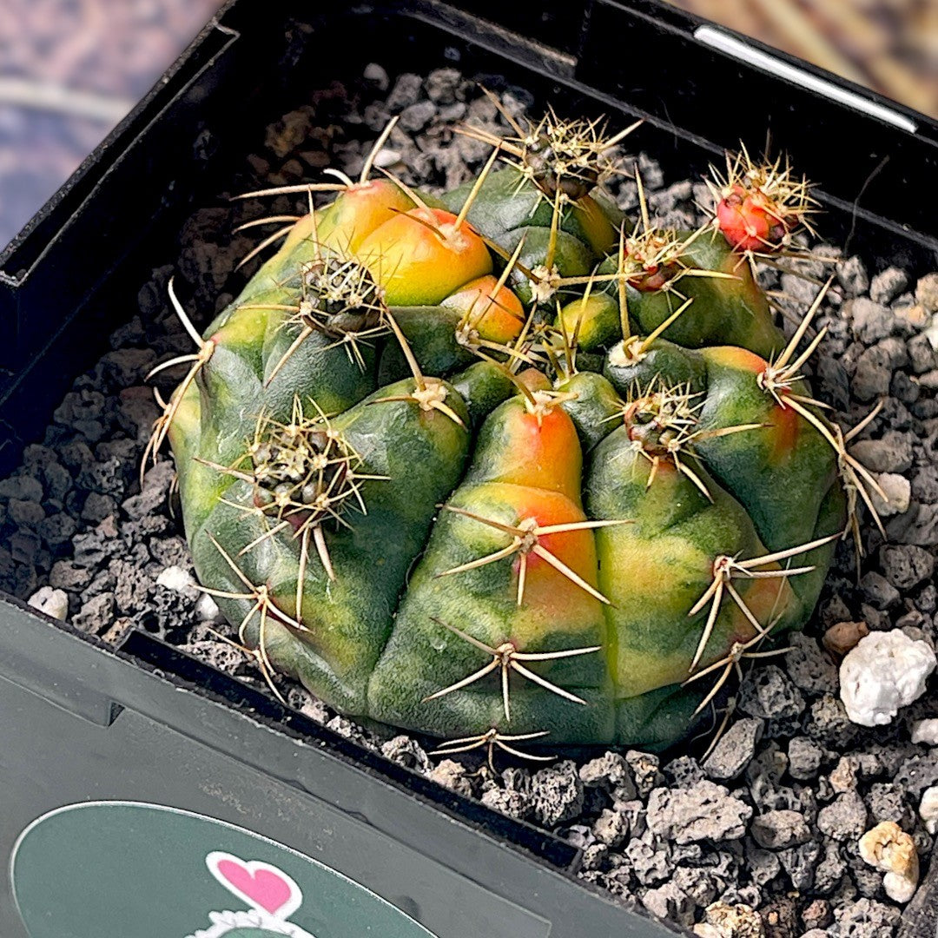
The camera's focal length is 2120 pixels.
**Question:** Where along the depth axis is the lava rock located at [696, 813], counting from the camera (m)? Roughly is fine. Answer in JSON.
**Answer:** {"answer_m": 0.18}

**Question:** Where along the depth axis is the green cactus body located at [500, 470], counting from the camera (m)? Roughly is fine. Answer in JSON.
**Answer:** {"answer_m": 0.17}

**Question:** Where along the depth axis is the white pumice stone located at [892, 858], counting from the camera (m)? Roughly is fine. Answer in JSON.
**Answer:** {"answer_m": 0.18}

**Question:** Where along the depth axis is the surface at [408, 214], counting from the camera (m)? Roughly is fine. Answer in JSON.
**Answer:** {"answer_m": 0.18}

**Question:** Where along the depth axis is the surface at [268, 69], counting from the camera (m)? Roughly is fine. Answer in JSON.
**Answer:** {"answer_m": 0.23}

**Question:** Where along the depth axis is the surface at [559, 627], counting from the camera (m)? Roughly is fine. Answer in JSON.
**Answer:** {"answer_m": 0.17}

